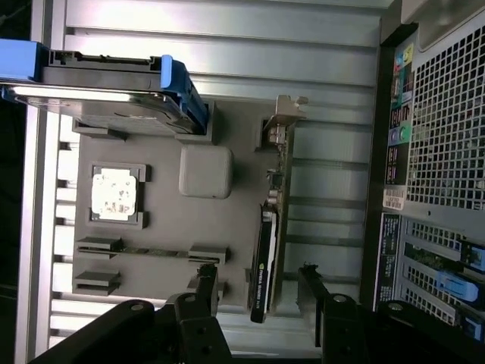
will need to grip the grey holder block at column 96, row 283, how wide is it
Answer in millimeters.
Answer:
21 millimeters
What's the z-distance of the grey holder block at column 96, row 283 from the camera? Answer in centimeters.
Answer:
28.2 centimeters
